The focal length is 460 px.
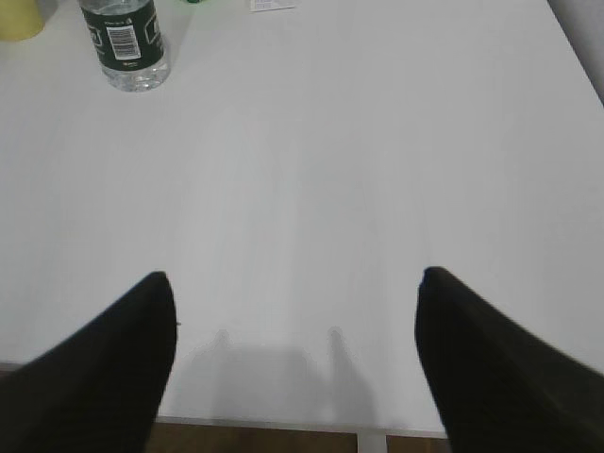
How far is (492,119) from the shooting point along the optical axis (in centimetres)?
41.2

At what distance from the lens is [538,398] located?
6.7 cm

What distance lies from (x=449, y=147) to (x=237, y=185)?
0.592 ft

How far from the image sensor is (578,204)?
36.1 cm

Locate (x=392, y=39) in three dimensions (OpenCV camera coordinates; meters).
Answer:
(0.090, -0.173, 0.474)

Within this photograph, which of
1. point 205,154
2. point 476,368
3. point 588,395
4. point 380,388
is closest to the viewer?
point 588,395

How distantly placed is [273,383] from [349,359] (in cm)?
4.9

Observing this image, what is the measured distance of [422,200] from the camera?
36.0cm

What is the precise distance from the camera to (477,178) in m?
0.373

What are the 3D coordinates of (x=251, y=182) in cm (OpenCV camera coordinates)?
(-4.2, -2.1, 36.6)

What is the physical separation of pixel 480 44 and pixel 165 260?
1.217 ft

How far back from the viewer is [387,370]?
28.6 cm

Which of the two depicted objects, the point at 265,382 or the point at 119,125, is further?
the point at 119,125

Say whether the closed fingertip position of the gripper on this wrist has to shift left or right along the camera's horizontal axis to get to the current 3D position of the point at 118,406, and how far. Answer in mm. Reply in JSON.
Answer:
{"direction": "left", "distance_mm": 33}

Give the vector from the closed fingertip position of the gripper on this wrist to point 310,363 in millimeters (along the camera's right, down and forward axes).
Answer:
(5, 70, 166)

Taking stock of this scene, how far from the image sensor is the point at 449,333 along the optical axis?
100 millimetres

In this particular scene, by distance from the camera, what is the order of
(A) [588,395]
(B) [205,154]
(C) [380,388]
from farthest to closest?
(B) [205,154] → (C) [380,388] → (A) [588,395]

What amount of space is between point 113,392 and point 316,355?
8.63 inches

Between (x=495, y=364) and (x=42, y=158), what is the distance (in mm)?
388

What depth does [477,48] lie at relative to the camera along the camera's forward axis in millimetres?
467

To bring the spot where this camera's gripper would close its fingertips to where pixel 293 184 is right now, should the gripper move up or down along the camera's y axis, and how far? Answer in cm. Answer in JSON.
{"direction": "up", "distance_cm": 4.5}

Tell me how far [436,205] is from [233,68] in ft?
0.758

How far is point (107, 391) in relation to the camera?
81 millimetres

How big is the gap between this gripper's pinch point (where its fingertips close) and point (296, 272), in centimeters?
20.2

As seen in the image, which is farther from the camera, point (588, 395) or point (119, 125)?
point (119, 125)

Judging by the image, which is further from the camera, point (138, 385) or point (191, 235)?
point (191, 235)

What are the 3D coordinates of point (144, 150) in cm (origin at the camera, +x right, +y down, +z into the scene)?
(-13.1, -4.8, 38.2)
